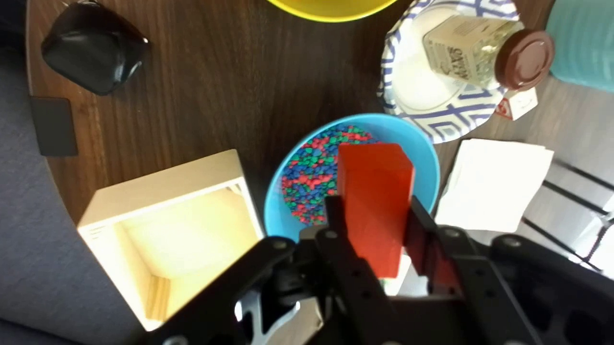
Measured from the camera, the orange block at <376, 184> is 14.9 cm away.
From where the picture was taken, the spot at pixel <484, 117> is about 36.8 cm away.
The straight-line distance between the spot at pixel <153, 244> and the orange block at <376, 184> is 29.4 cm.
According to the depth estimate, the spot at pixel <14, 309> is 102.0 cm from the camera.
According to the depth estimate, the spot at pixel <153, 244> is 36.3 cm from the camera.
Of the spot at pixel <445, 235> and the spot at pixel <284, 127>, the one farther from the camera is the spot at pixel <284, 127>.
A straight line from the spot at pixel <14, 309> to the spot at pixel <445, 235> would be 132.3 cm long.
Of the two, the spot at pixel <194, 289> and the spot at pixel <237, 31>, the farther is the spot at pixel <194, 289>.
